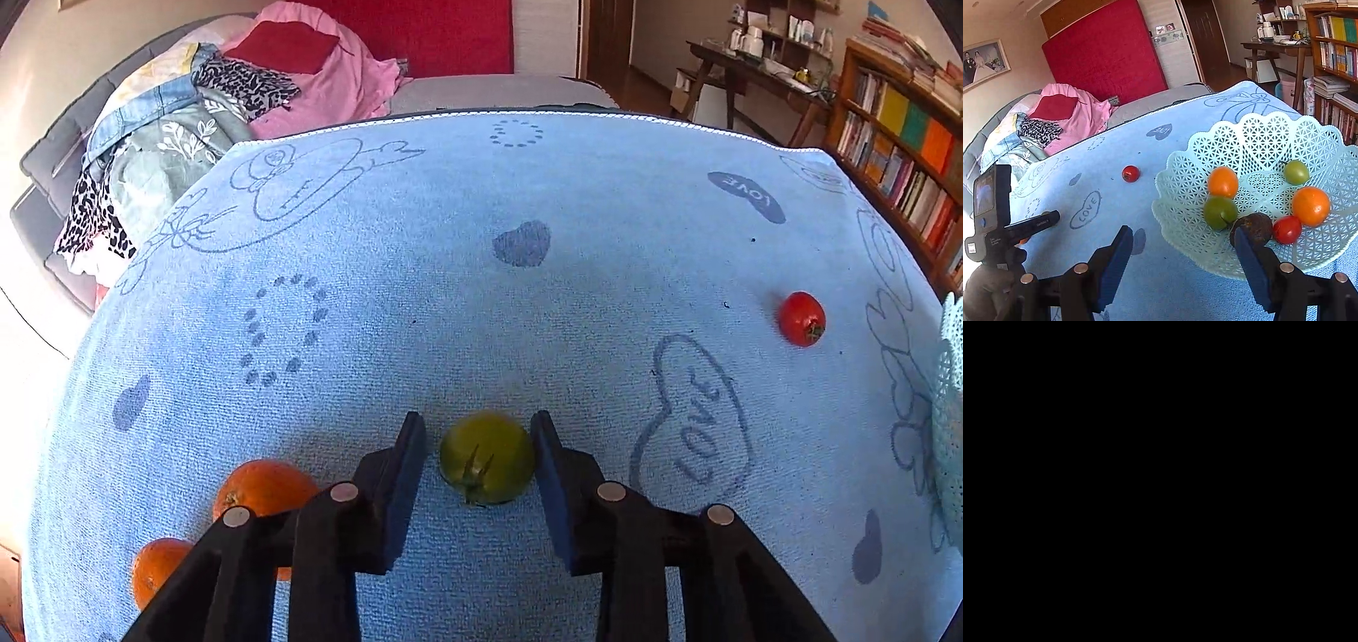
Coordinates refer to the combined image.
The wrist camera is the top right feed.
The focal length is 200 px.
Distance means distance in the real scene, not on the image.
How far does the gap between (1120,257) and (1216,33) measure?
226.22 inches

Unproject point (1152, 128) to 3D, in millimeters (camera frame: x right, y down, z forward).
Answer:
(-21, -78, 482)

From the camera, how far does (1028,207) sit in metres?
0.390

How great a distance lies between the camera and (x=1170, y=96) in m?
1.940

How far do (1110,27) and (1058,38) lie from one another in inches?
38.44

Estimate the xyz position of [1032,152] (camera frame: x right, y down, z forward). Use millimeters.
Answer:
(-788, -67, 1034)

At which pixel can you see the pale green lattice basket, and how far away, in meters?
(1329, 149), 0.160 meters

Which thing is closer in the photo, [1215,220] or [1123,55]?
[1215,220]

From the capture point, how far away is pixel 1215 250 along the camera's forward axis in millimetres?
151

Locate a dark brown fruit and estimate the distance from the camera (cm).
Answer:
(1256,226), 14.6 cm

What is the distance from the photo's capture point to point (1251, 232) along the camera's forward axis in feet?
0.473

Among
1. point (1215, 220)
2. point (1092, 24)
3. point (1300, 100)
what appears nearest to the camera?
point (1215, 220)

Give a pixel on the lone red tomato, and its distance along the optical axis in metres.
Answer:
(1130, 173), 0.314 metres

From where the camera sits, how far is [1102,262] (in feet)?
0.260

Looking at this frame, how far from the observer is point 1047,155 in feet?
3.674

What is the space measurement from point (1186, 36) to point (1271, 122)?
10.967 ft

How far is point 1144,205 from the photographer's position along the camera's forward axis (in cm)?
27.0

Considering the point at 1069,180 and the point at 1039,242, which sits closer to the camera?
the point at 1039,242

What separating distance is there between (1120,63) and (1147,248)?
3073 millimetres

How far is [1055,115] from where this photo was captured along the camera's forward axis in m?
1.598
